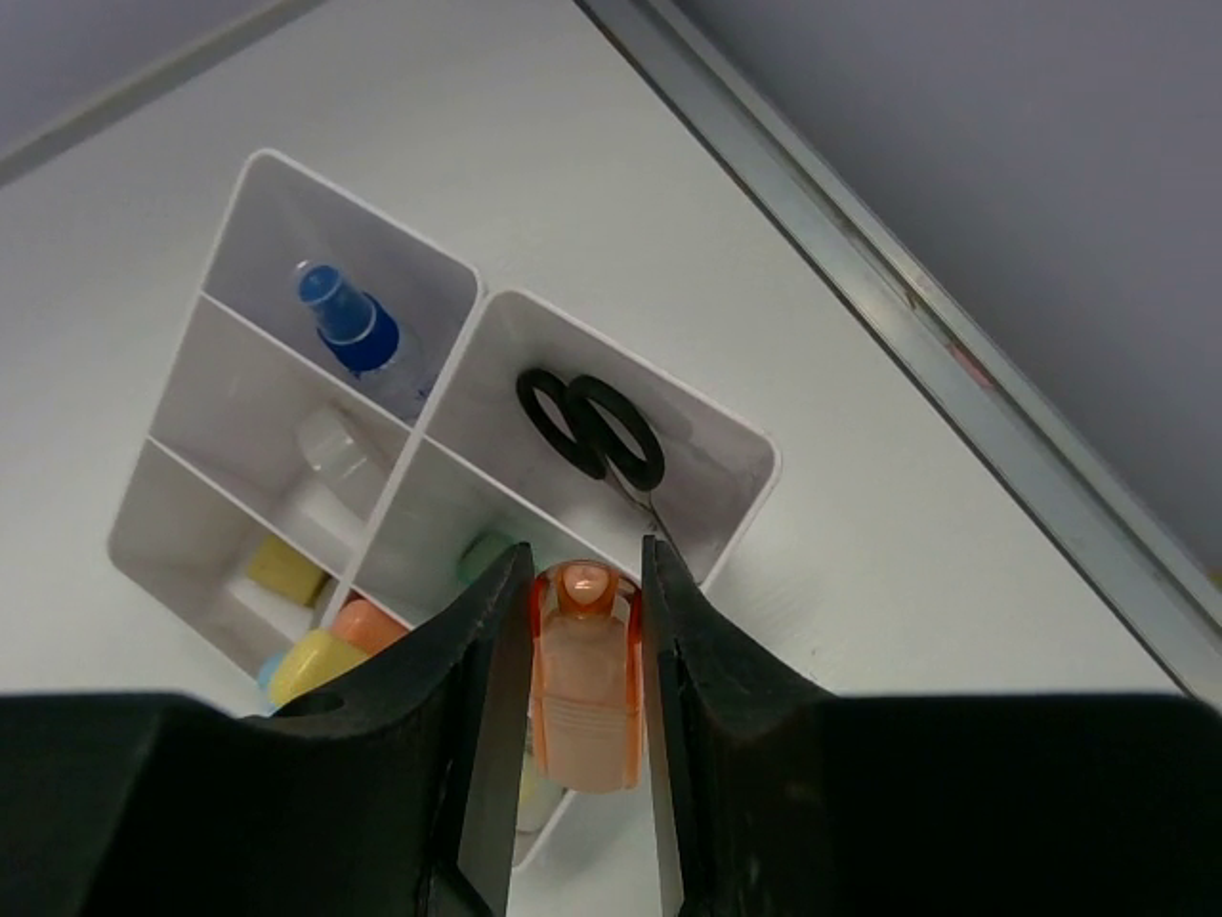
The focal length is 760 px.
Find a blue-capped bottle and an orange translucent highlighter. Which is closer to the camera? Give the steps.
Blue-capped bottle: at (379, 352), depth ≈ 24.9 cm
Orange translucent highlighter: at (583, 602), depth ≈ 14.5 cm
Compare the depths: 14.5 < 24.9
Answer: orange translucent highlighter
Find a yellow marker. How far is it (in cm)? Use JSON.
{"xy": [319, 658], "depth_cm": 20.5}
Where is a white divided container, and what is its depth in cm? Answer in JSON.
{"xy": [222, 478], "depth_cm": 26.8}
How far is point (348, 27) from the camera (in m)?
0.423
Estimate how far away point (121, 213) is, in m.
0.396
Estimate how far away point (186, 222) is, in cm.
39.2
